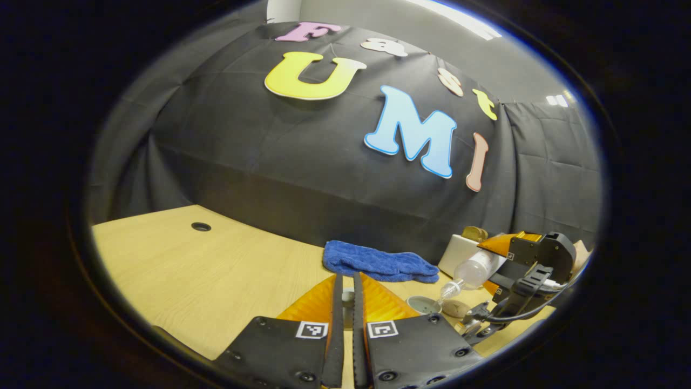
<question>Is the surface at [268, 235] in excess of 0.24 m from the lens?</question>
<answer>Yes.</answer>
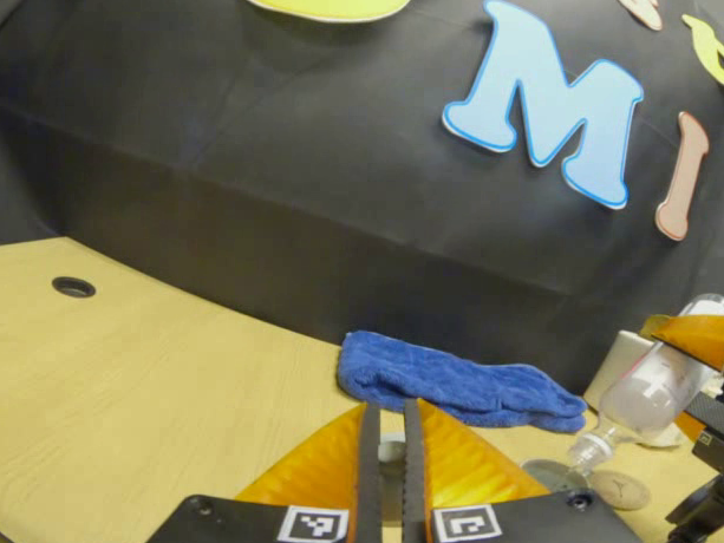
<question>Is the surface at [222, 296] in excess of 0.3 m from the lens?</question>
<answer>Yes.</answer>
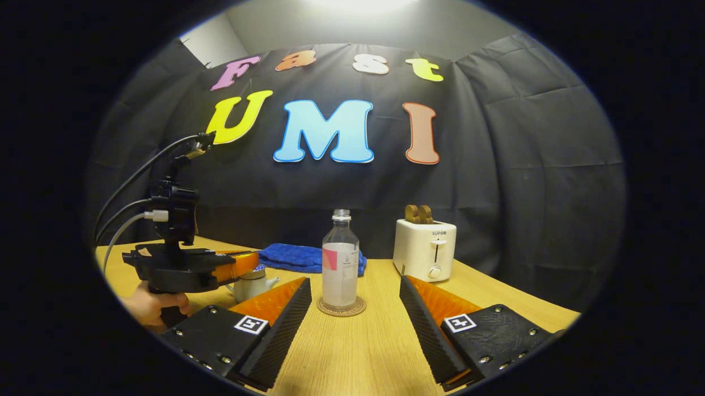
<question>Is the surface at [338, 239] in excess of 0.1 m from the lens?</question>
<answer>Yes.</answer>
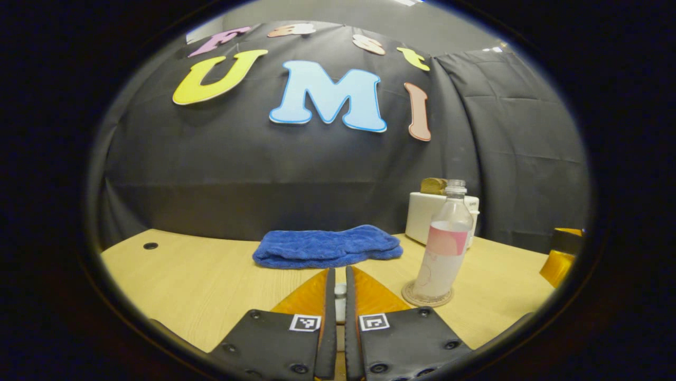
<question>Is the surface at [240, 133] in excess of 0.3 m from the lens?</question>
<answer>Yes.</answer>
